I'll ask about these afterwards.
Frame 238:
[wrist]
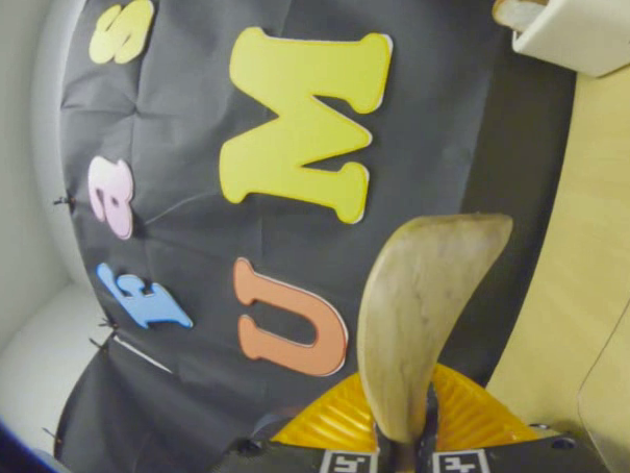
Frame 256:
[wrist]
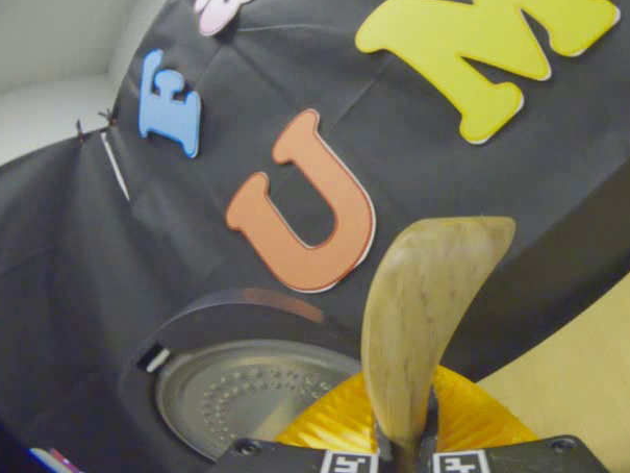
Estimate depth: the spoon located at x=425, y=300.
8.3 cm
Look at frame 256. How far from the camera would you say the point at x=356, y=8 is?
48.0 cm
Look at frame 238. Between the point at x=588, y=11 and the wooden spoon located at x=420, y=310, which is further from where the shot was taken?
the point at x=588, y=11
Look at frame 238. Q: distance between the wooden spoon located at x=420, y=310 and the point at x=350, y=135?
51.8 cm
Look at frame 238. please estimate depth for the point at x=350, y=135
55.4 cm
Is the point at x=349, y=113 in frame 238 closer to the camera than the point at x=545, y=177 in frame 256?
no
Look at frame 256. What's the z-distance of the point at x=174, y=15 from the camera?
72.8 cm
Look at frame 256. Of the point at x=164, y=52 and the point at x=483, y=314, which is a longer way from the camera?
the point at x=164, y=52
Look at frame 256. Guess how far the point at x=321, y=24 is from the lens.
52.6 cm
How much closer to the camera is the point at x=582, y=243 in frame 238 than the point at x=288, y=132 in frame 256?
22.3 cm
